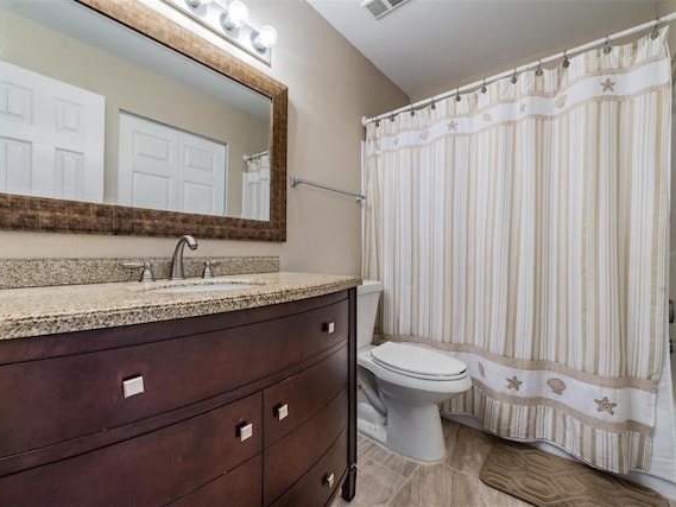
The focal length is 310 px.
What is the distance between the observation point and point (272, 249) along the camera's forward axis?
5.13 ft

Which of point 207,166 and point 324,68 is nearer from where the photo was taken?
point 207,166

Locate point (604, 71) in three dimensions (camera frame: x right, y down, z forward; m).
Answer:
(1.21, -0.83, 1.45)

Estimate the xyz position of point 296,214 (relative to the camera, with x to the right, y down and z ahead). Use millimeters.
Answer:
(-234, -217, 1695)

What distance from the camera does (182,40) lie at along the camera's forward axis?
3.90 feet

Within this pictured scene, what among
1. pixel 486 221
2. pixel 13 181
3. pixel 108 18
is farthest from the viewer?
pixel 486 221

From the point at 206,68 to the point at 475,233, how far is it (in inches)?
62.7

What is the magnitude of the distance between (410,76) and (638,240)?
1.86 m

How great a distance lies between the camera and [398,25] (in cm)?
189

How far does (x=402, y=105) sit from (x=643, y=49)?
1.56 meters

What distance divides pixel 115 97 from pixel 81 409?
1.03 m

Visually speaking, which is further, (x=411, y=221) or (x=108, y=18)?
(x=411, y=221)

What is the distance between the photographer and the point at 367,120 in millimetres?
2206

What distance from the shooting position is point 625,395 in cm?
139

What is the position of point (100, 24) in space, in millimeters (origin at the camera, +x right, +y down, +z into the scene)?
(-804, -774, 1007)

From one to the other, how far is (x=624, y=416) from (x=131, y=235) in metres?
2.15

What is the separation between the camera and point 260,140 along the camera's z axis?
1504mm

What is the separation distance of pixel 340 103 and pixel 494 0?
0.98m

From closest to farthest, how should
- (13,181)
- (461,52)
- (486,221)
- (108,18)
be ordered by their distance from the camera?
(13,181) < (108,18) < (486,221) < (461,52)

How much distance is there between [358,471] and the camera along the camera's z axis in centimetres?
149

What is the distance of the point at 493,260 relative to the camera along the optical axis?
171 centimetres

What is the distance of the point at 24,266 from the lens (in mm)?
826

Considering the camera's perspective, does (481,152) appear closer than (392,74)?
Yes
